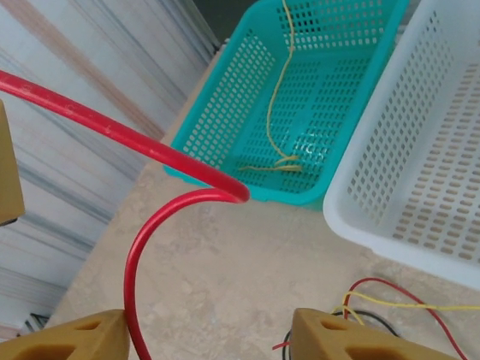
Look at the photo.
Query: If the gripper moves 40 centimeters in the direction it points, is it still short of the white basket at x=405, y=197, or not? Write 1 for yes and 0 for no.
Result: 0
Query: The white basket, left or right of the fingertips, and how much?
Result: 22.7 centimeters to the right
